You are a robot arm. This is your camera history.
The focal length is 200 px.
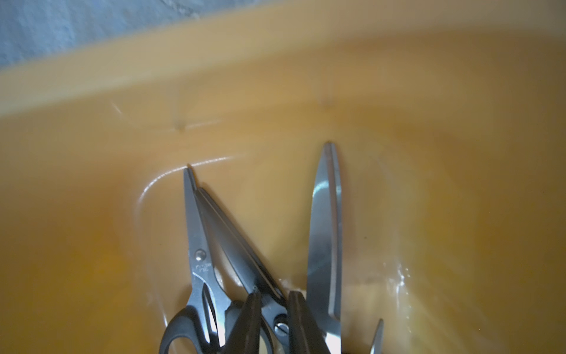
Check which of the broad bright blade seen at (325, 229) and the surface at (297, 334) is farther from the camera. the broad bright blade seen at (325, 229)
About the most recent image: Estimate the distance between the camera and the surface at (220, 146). roughly 9.2 cm
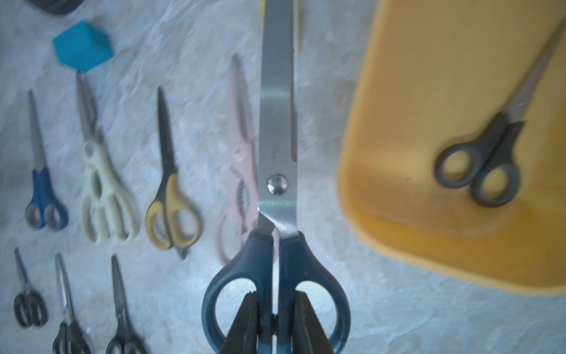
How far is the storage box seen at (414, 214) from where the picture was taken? roughly 18.4 cm
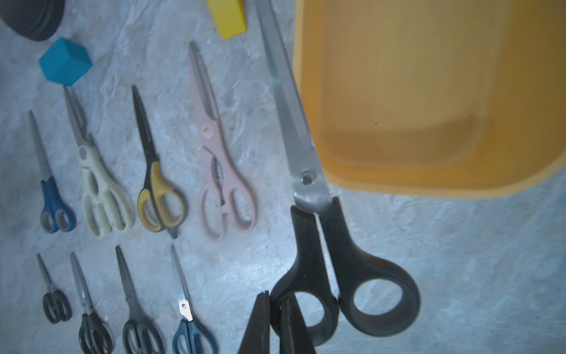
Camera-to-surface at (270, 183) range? roughly 22.7 cm
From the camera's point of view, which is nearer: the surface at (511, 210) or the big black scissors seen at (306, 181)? the big black scissors seen at (306, 181)
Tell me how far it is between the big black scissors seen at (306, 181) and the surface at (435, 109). roughly 16.5 cm
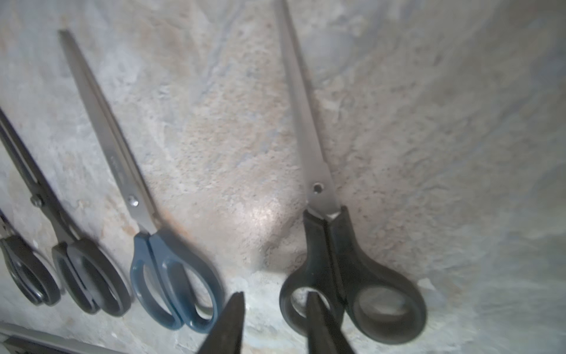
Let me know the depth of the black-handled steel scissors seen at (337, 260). roughly 8.9 cm
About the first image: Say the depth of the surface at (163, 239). roughly 10.5 cm
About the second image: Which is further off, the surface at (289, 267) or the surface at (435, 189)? the surface at (435, 189)
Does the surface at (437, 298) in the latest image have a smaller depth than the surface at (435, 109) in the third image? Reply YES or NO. YES
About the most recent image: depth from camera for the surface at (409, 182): roughly 7.2 cm
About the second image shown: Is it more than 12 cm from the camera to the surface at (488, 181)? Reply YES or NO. YES
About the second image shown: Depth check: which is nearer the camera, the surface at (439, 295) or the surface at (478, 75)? the surface at (478, 75)
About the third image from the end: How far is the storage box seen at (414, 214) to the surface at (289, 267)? roughly 16.3 cm
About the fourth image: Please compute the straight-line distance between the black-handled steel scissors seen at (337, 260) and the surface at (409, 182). roughly 4.2 cm
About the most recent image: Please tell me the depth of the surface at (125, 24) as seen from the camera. roughly 8.6 cm
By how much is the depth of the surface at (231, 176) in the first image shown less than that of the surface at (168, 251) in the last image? 2.3 cm
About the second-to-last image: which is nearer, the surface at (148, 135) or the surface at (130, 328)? the surface at (148, 135)
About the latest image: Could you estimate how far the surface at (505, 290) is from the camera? roughly 7.4 cm
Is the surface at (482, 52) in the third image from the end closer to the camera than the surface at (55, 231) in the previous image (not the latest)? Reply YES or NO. YES
